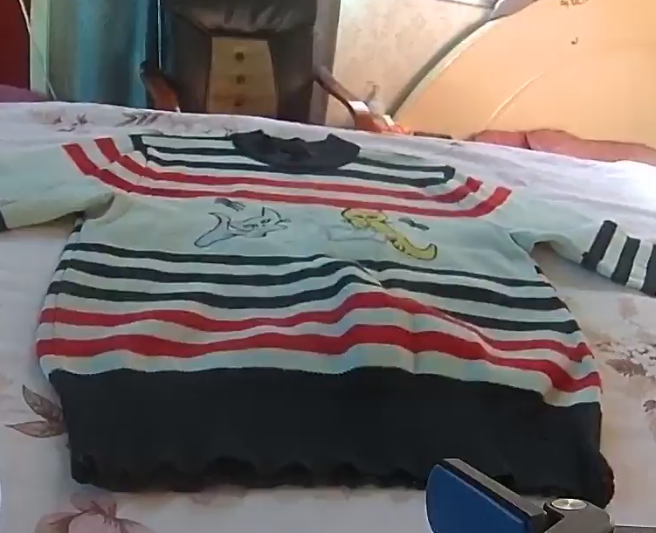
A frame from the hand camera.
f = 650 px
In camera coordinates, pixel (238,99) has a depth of 170.1 centimeters.
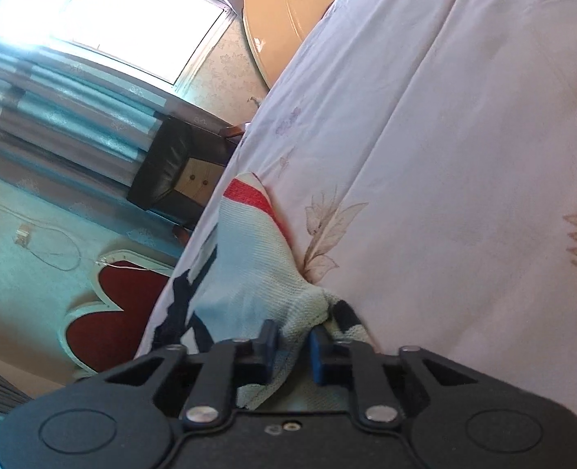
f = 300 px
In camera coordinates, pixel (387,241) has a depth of 13.4 centimeters.
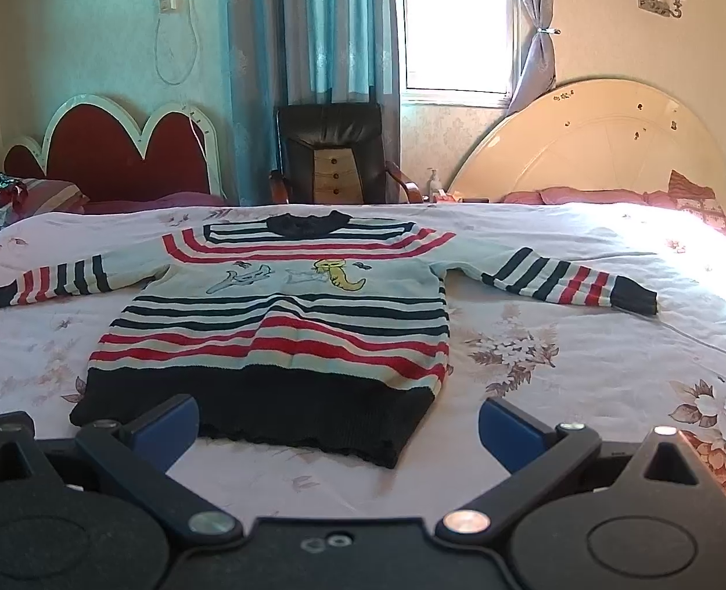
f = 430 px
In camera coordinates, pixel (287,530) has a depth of 5.6 centimeters.
